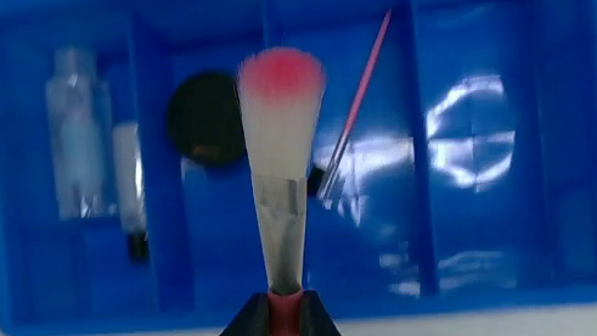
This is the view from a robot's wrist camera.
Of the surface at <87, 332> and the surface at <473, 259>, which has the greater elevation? The surface at <87, 332>.
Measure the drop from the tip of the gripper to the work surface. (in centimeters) Roughly 18.1 cm.
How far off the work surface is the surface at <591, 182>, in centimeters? Roughly 5.8 cm.
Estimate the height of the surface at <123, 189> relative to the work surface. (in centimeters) Roughly 3.3 cm.
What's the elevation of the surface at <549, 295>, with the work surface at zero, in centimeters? Roughly 7.8 cm.
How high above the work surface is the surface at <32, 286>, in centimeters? Roughly 6.2 cm.
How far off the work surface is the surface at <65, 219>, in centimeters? Roughly 3.2 cm.
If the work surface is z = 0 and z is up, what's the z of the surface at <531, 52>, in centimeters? Roughly 0.0 cm.
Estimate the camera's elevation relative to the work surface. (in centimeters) Roughly 32.7 cm.
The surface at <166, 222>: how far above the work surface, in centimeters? Roughly 3.1 cm.
